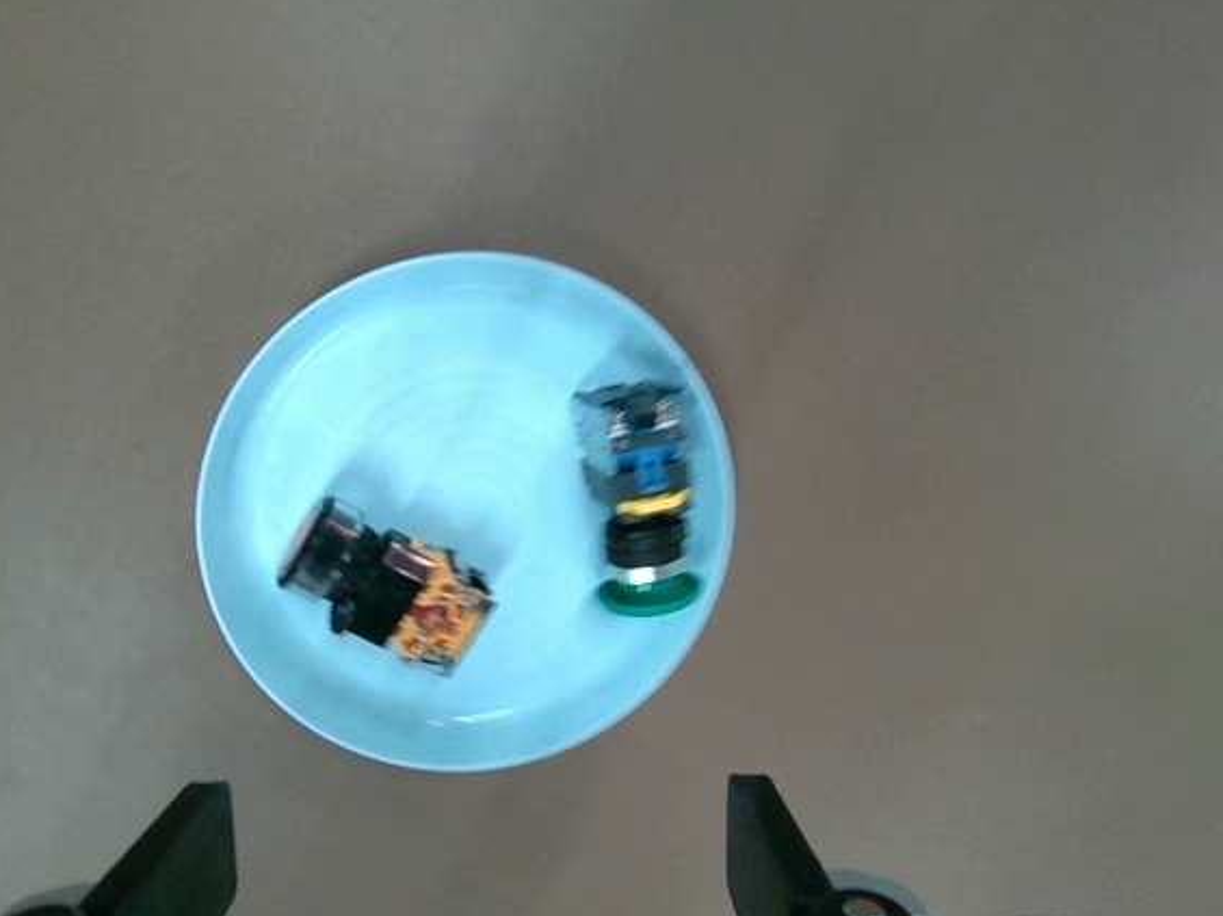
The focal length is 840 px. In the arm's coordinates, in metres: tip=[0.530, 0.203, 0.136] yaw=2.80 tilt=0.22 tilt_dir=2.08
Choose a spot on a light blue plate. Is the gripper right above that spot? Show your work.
Light blue plate: pixel (412, 397)
Spot straight below the gripper: (444, 586)
Offset right in the image ≈ -0.007 m
Offset up in the image ≈ 0.060 m
Image right, in the arm's axes = (cos(yaw), sin(yaw)) = (cos(2.80), sin(2.80)) = (-0.942, 0.335)
Image up, in the arm's axes = (-sin(yaw), cos(yaw)) = (-0.335, -0.942)
Move = offset right · image right + offset up · image up = -0.007 · (-0.942, 0.335) + 0.060 · (-0.335, -0.942) = (-0.014, -0.059) m
Target = tip + move = (0.530, 0.203) + (-0.014, -0.059) = (0.516, 0.144) m
Length of the move = √((-0.014)² + (-0.059)²) = 0.061 m
Lined up (within 0.02 m)? 0.061 ≥ 0.02, so no
